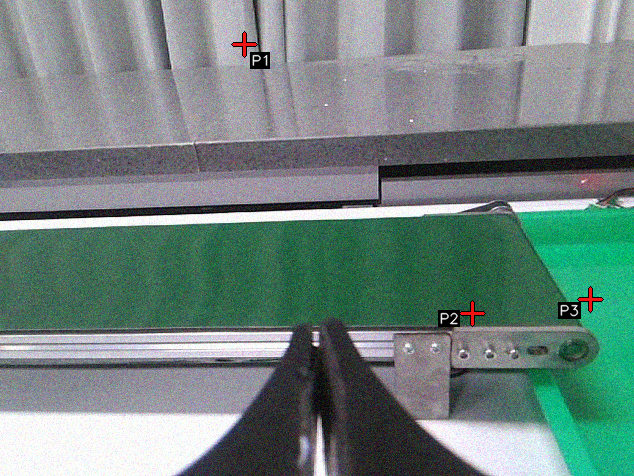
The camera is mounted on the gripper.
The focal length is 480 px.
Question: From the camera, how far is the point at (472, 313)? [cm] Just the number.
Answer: 29.6

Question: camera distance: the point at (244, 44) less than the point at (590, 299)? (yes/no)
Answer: no

